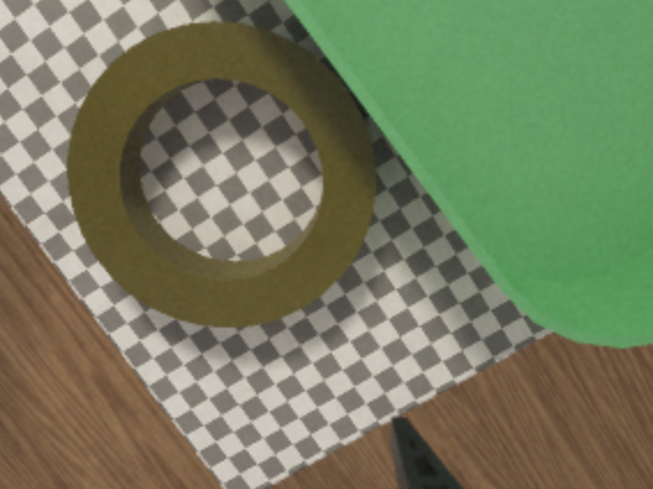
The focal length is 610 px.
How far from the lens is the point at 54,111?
0.795 feet

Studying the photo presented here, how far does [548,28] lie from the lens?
227mm

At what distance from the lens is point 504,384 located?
120.1cm

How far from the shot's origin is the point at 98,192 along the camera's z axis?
22.7 centimetres

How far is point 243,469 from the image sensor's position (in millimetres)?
287

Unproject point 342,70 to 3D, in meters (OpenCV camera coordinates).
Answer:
(0.005, -0.053, 0.181)

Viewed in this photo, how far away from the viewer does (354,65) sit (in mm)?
232

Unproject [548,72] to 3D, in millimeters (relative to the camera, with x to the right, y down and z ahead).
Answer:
(85, -66, 232)

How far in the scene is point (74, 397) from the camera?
122.8 cm

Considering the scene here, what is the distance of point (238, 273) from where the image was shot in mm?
242

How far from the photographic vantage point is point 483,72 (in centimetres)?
23.2
